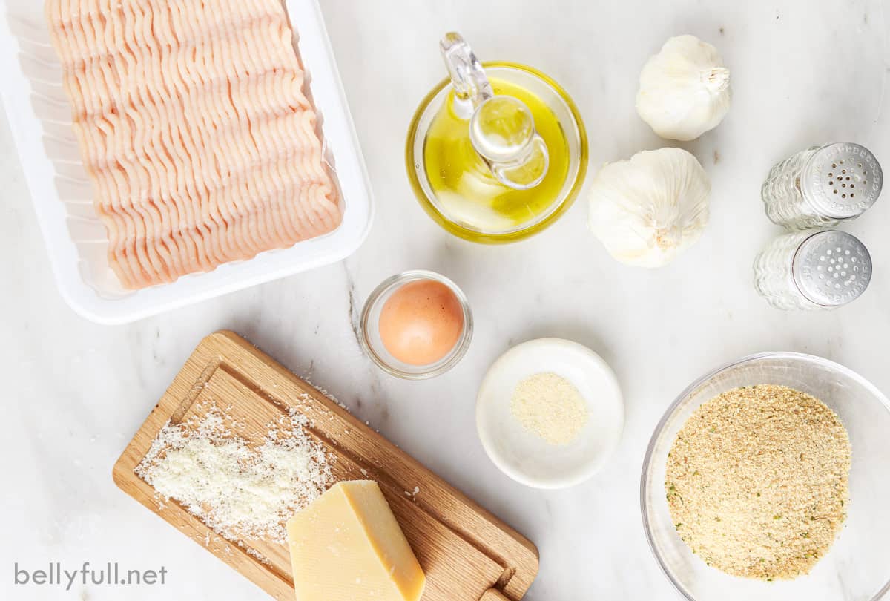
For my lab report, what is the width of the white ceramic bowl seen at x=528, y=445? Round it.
It measures about 8 cm.
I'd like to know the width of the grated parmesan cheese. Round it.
Somewhere near 6 cm.
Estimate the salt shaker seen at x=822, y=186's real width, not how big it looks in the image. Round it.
Somewhere near 4 cm.
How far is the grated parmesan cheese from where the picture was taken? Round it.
Its depth is about 49 cm.
